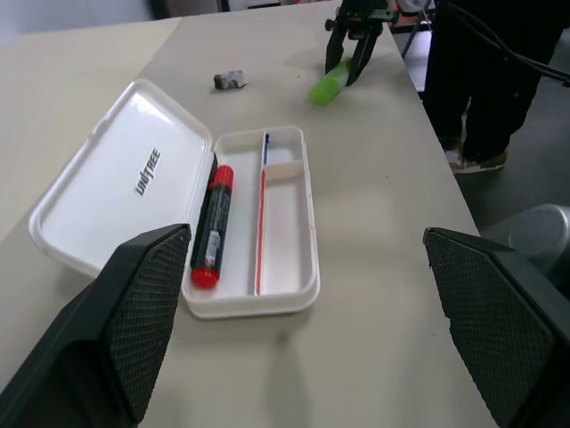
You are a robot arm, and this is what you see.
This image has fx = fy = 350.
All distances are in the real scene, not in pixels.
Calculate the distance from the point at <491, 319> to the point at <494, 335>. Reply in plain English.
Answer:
The 3D distance between the point at <491, 319> and the point at <494, 335> comes to 3 mm.
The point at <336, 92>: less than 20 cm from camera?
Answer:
Nope
